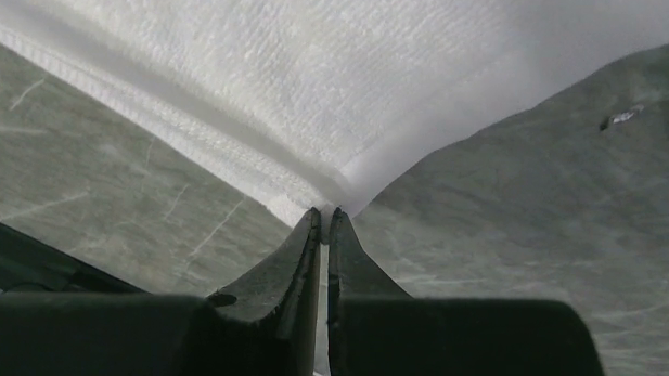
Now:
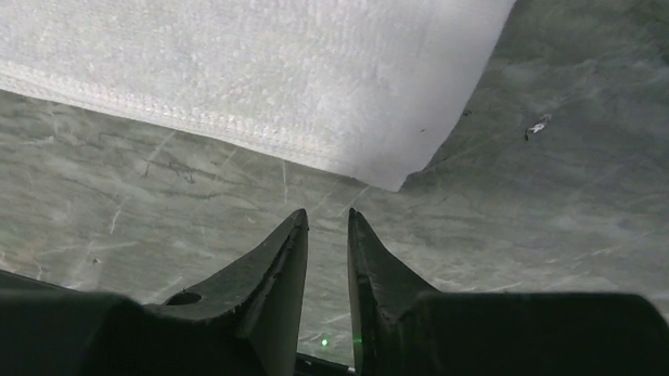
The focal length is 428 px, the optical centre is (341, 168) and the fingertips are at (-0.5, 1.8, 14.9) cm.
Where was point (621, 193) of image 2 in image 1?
[644, 208]
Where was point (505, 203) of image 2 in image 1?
[531, 191]
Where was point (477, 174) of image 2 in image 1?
[526, 153]
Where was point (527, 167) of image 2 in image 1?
[580, 158]
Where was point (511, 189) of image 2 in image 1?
[548, 177]
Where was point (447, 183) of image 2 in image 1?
[488, 154]
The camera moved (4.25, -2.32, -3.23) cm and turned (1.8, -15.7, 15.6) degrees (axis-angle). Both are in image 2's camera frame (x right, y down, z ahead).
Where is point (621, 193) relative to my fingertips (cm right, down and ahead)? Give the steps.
Same point in image 1: (644, 208)
Lens distortion: small
Without the rotation = (644, 208) rotated by (-1.8, 15.7, -15.6) degrees = (870, 108)
Disparity in x = 870 - 621 = 249 px
Pixels from centre = 870 - 341 = 529 px
Depth = (focal length * move right - pixels from centre * move ahead) / disparity = (428 * 4.25 - 529 * (-3.23)) / 249 = (1819 - (-1708.67)) / 249 = 3527.67 / 249 = 14.2 cm
Right of the camera = (x - centre x) * depth / focal length = (621 - 341) * 14.2 / 428 = 9.3 cm
Down from the camera = (y - centre y) * depth / focal length = (193 - 168) * 14.2 / 428 = 0.8 cm
Offset = (right, down, depth) - fingertips = (9.3, 0.8, 14.2) - (-0.5, 1.8, 14.9) = (9.8, -1.0, -0.7) cm
Would closing now pinch that exact spot? no
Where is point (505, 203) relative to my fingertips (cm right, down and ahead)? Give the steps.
Same point in image 1: (531, 191)
Lens distortion: small
Without the rotation = (531, 191) rotated by (-1.8, 15.7, -15.6) degrees = (695, 130)
Disparity in x = 695 - 505 = 190 px
Pixels from centre = 695 - 341 = 354 px
Depth = (focal length * move right - pixels from centre * move ahead) / disparity = (428 * 4.25 - 354 * (-3.23)) / 190 = (1819 - (-1143.42)) / 190 = 2962.42 / 190 = 15.6 cm
Right of the camera = (x - centre x) * depth / focal length = (505 - 341) * 15.6 / 428 = 6.0 cm
Down from the camera = (y - centre y) * depth / focal length = (203 - 168) * 15.6 / 428 = 1.3 cm
Offset = (right, down, depth) - fingertips = (6.0, 1.3, 15.6) - (-0.5, 1.8, 14.9) = (6.5, -0.5, 0.7) cm
Would closing now pinch that exact spot? no
